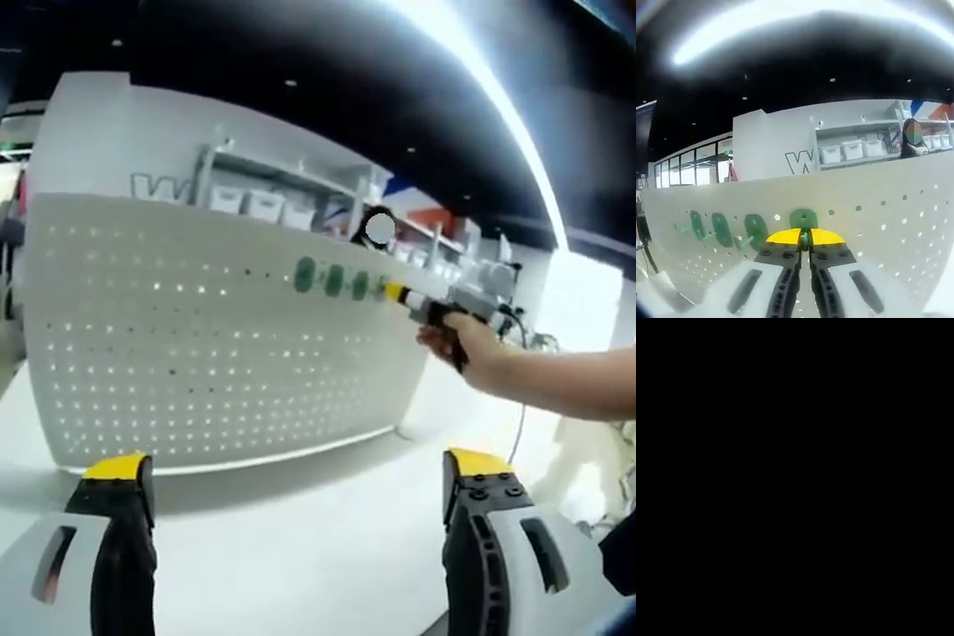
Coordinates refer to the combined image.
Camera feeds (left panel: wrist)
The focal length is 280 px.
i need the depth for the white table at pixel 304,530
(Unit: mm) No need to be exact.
about 307 millimetres
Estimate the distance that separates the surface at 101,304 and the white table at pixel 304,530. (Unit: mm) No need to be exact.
about 382 millimetres
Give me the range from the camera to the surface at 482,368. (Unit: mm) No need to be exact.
about 283 millimetres
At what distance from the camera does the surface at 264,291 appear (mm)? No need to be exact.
about 338 millimetres
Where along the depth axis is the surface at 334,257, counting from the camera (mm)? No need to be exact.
about 380 millimetres
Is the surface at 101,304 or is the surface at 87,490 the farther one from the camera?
the surface at 101,304
